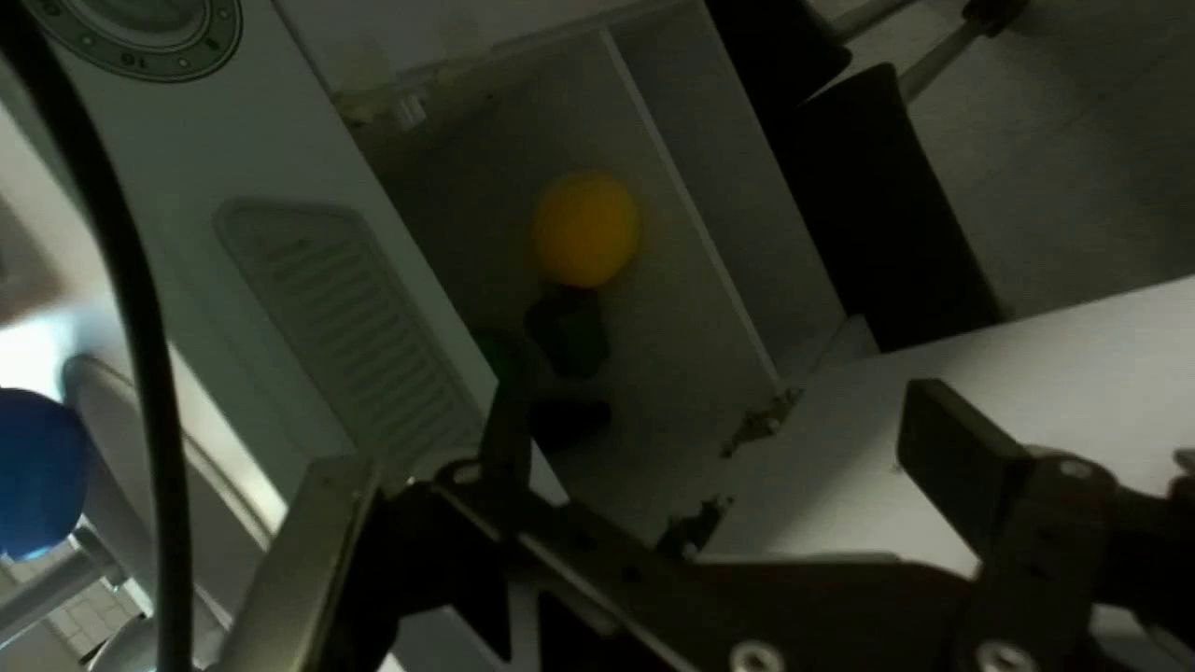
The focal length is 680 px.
> What gripper opening do I need for the yellow sponge at pixel (586, 216) (centimetres)? Format: JSON
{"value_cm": 6.2}
